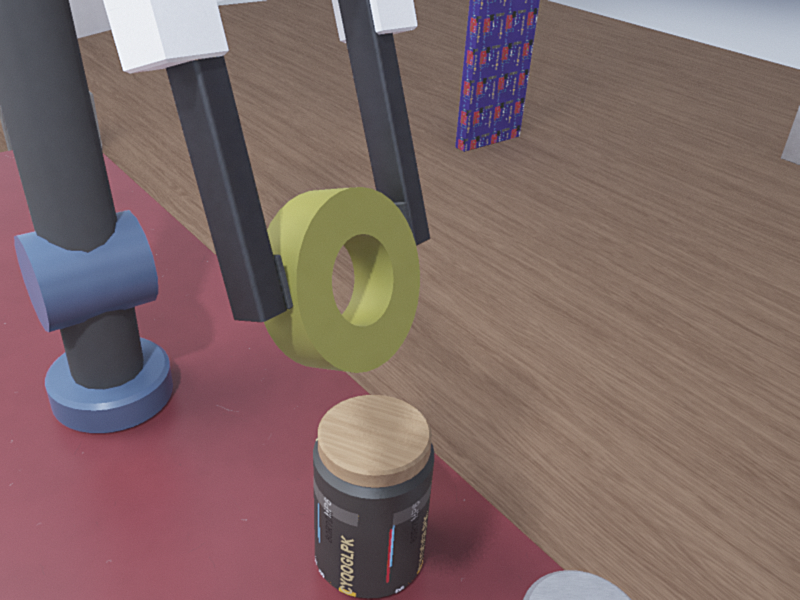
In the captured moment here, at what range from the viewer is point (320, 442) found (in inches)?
19.46

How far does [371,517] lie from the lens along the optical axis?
490 mm

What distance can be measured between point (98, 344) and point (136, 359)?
0.150ft

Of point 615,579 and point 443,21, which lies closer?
point 615,579

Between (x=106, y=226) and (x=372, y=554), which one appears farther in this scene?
(x=106, y=226)

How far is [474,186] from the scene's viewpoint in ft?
8.756

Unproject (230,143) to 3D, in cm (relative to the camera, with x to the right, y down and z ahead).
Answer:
(-4.9, -4.5, 21.4)

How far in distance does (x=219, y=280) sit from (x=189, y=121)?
2.283 ft

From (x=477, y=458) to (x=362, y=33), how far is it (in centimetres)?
136.4

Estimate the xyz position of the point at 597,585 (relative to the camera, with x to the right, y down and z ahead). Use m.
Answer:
(0.139, 0.201, 0.524)

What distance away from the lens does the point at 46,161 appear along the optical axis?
0.560 meters

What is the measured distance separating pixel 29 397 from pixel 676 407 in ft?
4.669

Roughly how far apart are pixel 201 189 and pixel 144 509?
0.455 m

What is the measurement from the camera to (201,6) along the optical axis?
0.661 ft

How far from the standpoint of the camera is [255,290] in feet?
0.733

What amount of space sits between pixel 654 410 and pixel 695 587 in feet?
1.540

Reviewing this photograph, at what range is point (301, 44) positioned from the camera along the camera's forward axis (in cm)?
409.7

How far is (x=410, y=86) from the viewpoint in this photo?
3.584 m

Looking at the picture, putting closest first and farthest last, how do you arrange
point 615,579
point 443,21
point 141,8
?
point 141,8 → point 615,579 → point 443,21

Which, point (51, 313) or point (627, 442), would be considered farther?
point (627, 442)

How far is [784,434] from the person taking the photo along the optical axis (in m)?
1.660

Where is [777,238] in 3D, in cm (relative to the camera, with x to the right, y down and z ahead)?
(124.3, -20.3, 245.5)

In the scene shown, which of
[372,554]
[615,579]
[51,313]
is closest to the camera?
[372,554]
